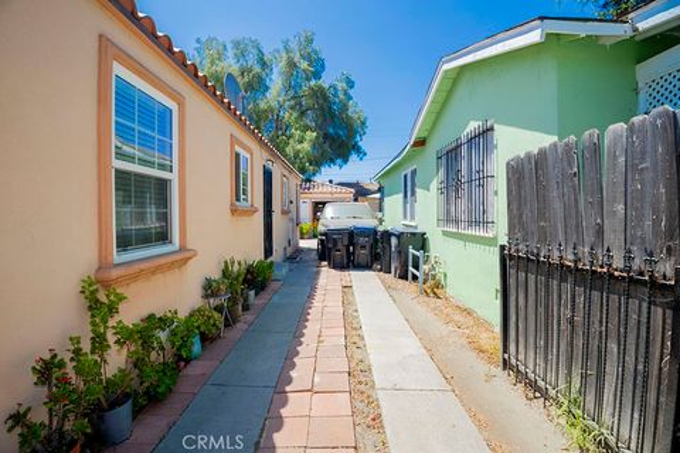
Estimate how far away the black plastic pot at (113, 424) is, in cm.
247.3
